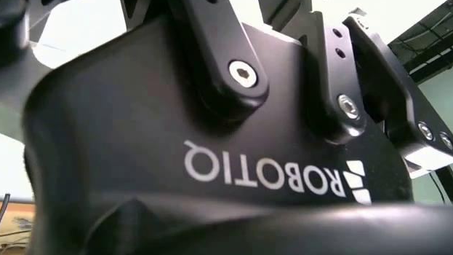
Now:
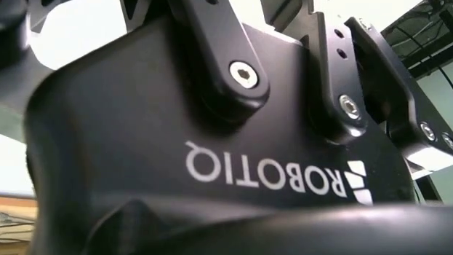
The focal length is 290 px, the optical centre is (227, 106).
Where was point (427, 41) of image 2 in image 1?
[446, 33]
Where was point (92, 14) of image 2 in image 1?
[96, 22]
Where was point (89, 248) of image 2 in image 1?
on the gripper
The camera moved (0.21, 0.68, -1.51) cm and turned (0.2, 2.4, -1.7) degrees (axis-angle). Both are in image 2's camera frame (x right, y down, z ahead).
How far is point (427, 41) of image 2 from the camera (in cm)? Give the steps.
Same point in image 1: (446, 33)
Lens distortion: small
Corrected for the turn = (446, 33) rotated by (-0.2, -2.4, 1.7) degrees = (429, 42)
Parallax in x = 429 - 427 = 2 px, too small to triangulate
Estimated depth ≈ 128.7 cm
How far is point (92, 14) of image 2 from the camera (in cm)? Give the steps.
Same point in image 1: (96, 22)
Lens distortion: small
Corrected for the turn = (96, 22) rotated by (-0.2, -2.4, 1.7) degrees = (84, 17)
Parallax in x = 84 - 92 = -8 px, too small to triangulate
Estimated depth ≈ 19.3 cm
